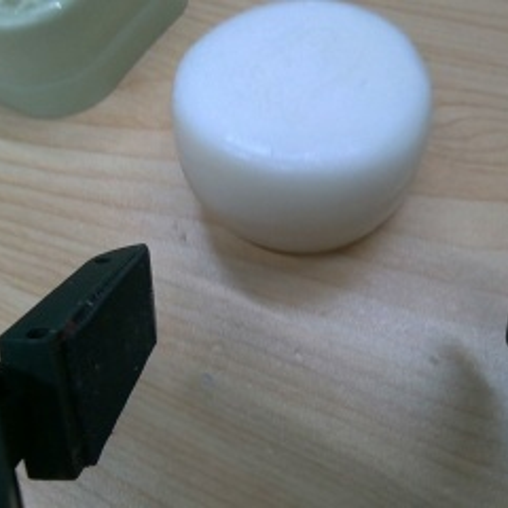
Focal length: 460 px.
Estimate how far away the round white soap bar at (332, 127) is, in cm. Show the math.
Actual span ≈ 5.9 cm
Edges: (174, 127), (428, 127)
Span in the image = 428 - 174 = 254 px
Depth = focal length × actual span / span in the image = 460 × 5.9 / 254 = 10.7 cm
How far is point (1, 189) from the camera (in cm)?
14.0
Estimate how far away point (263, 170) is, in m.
0.098
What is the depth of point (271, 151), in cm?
9.8
